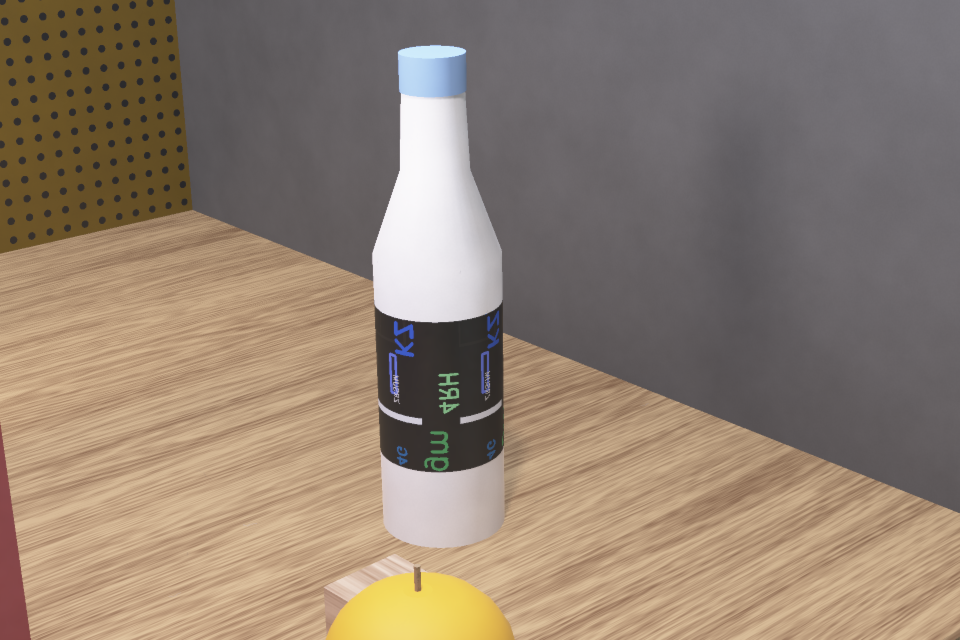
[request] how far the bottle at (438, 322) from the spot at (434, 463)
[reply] around 7.0 centimetres
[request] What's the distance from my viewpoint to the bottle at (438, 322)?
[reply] around 67.0 centimetres
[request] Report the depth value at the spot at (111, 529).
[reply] around 73.3 centimetres
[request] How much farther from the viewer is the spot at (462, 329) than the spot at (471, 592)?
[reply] around 12.3 centimetres
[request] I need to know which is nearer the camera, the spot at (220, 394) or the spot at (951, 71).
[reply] the spot at (951, 71)
